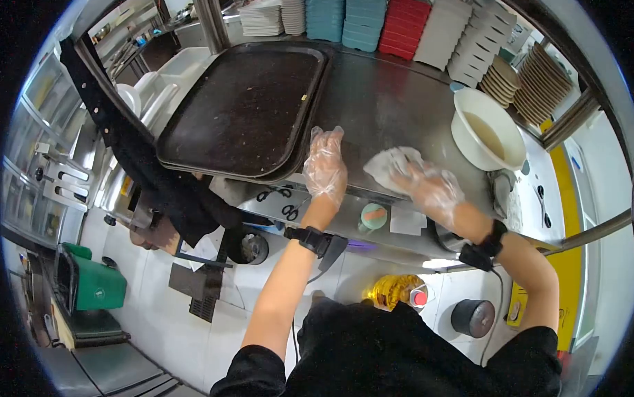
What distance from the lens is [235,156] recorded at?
405 millimetres

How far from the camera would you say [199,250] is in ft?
3.68

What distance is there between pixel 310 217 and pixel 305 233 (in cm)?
3.2

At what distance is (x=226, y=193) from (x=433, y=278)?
1.46 meters

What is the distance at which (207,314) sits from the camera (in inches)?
45.71

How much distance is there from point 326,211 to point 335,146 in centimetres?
11.6

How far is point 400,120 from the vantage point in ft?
1.53

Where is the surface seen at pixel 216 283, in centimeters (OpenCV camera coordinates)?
(-65.3, 53.9, 117.6)

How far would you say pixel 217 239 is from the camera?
1.12 meters

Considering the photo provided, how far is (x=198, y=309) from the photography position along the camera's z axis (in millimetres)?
1152

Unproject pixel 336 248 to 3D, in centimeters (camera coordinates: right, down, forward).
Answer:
(3.6, 9.0, 37.5)

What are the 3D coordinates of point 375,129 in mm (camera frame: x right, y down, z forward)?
(133, -158, 453)

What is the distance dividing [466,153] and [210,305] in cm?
154.9

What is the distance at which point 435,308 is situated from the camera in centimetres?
114.6

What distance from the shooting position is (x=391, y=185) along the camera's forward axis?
38.4 centimetres

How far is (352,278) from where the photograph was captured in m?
1.21

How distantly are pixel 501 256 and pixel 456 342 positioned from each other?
136.5 cm

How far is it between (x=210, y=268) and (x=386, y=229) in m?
1.04
